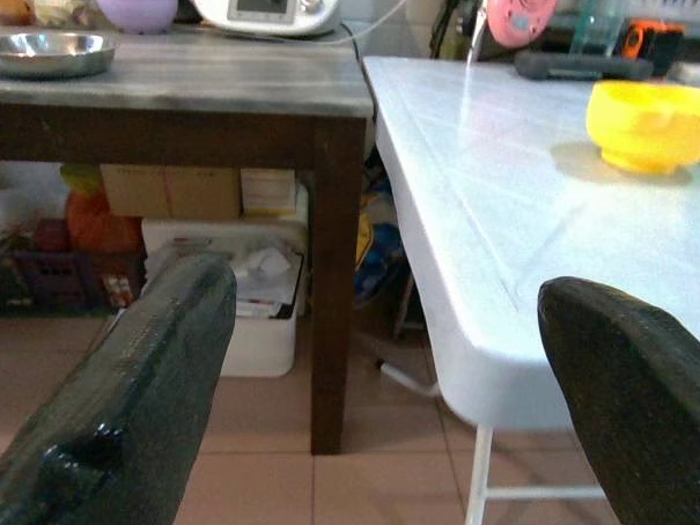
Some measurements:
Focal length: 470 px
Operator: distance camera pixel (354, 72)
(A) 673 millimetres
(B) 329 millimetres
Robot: (A)
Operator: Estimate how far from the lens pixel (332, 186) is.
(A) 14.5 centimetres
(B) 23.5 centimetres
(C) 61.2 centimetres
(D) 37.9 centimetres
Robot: (C)
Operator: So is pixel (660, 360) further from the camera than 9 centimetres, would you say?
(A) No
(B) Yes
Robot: (A)
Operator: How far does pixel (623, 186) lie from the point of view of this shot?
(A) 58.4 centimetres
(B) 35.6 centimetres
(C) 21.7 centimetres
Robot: (B)
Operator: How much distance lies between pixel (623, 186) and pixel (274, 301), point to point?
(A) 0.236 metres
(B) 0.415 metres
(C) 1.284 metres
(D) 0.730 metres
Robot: (D)
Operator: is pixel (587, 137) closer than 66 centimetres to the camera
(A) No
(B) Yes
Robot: (B)
